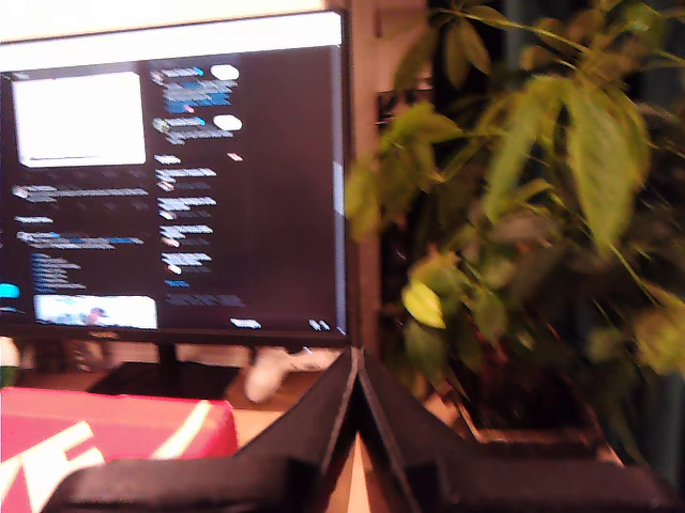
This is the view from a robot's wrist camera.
distance camera the shoebox at (119, 428)
Answer:
approx. 378 mm
Please report the distance between the lens and the spot at (617, 387).
Answer:
approx. 429 mm
which one closer to camera, the spot at (289, 359) or the spot at (510, 369)?
Answer:
the spot at (510, 369)
What's the distance from my viewpoint to the spot at (70, 128)?
Answer:
approx. 518 mm
Find which of the spot at (459, 49) and the spot at (247, 211) lies farther from the camera.
Answer:
the spot at (459, 49)
